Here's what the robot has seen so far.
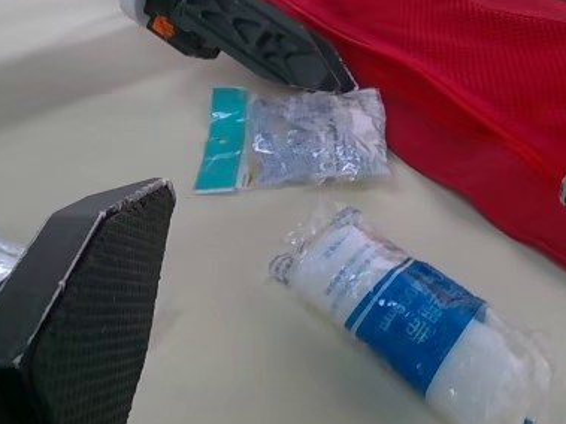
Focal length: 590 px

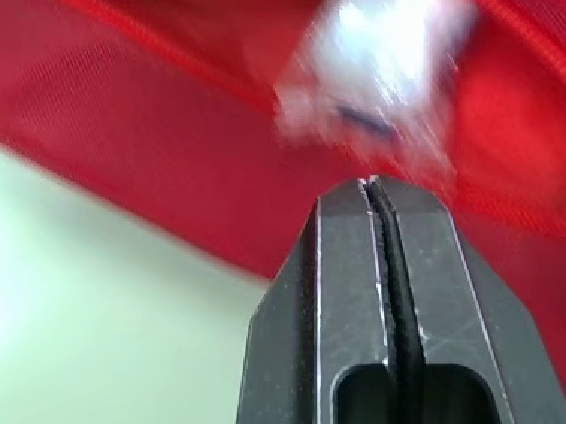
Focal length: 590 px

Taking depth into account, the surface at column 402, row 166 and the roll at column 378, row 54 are 22 mm apart.
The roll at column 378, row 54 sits 110 mm from the camera.
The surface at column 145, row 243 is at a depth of 118 mm.
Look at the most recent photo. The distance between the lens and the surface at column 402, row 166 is 114 mm.
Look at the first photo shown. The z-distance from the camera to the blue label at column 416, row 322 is 190 mm.
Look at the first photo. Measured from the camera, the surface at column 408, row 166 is 289 mm away.
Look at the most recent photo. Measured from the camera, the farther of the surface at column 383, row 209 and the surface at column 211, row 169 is the surface at column 211, row 169.
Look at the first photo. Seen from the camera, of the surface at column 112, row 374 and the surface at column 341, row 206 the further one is the surface at column 341, row 206.
